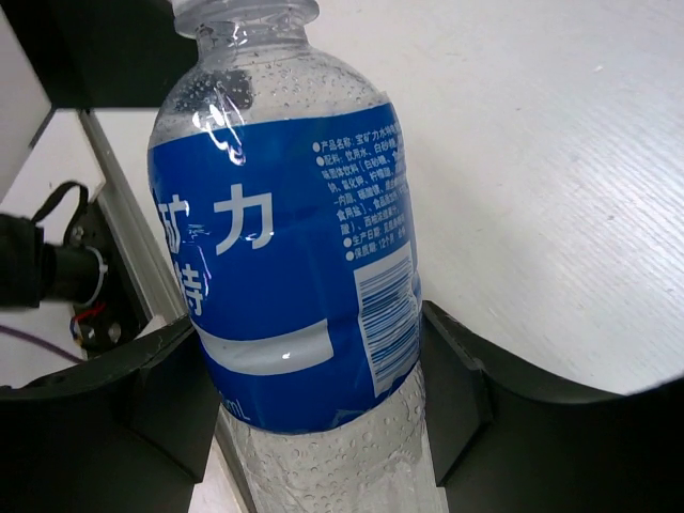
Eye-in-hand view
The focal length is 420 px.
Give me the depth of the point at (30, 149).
63.0 centimeters
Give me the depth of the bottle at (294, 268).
9.9 centimeters
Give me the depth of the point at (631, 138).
23.0 centimeters
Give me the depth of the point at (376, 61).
32.9 centimeters
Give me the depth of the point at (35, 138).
62.3 centimeters
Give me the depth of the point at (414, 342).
12.4 centimeters
